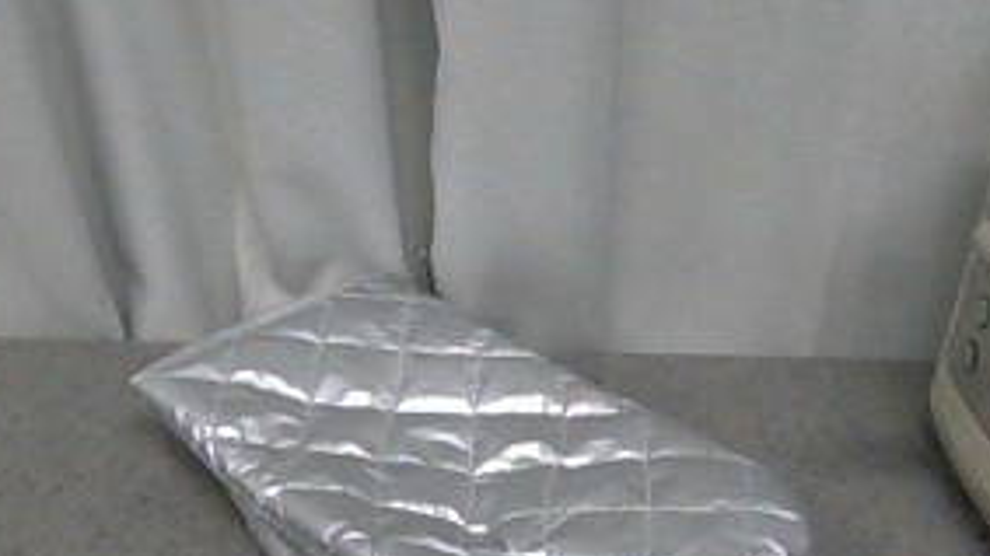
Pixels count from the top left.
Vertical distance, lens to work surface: 34.7 cm
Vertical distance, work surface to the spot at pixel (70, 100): 12.1 cm
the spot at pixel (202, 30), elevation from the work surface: 15.4 cm
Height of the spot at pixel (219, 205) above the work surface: 6.9 cm
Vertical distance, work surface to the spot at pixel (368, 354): 3.8 cm
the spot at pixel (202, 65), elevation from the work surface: 13.7 cm
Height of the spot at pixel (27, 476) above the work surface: 0.0 cm
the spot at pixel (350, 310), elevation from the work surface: 4.1 cm
